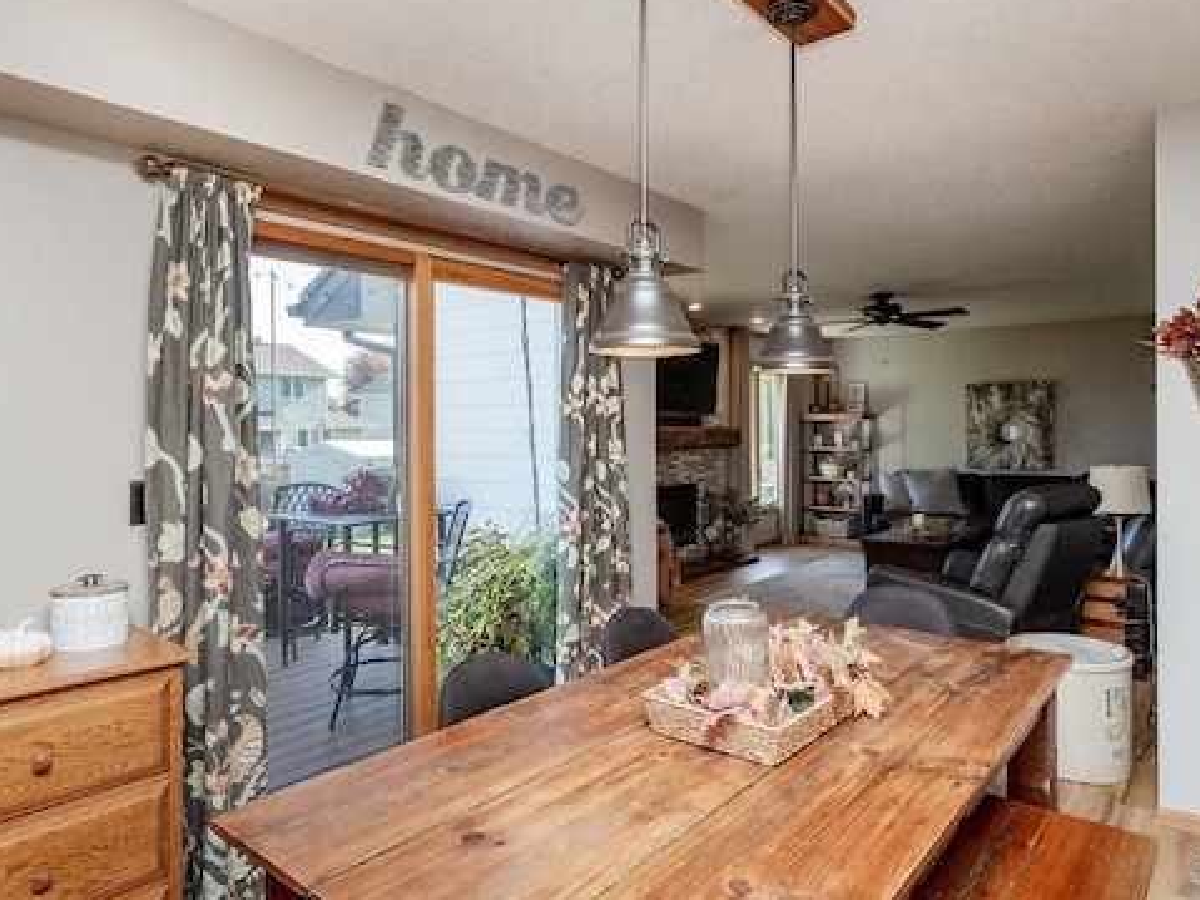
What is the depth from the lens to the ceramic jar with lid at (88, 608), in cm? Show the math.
Edge pixels: (47, 613), (129, 613)
Actual span across the view ≈ 20.8 cm
Span in pixels = 129 − 47 = 82 px
Focal length ≈ 820 px
Depth = focal length × actual span / span in pixels = 820 × 20.8 / 82 = 208.0 cm
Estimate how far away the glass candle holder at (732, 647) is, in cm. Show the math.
Edge pixels: (736, 597), (736, 683)
Actual span across the view ≈ 19.2 cm
Span in pixels = 683 − 597 = 86 px
Depth = focal length × actual span / span in pixels = 820 × 19.2 / 86 = 183.1 cm
